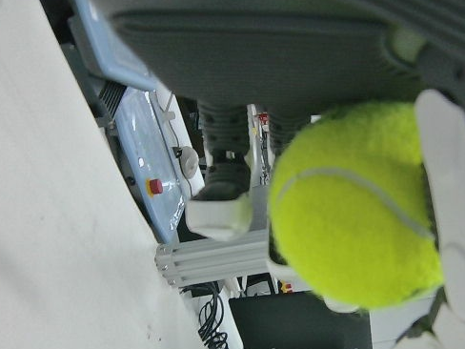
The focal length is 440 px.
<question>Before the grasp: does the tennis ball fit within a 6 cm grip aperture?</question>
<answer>yes</answer>
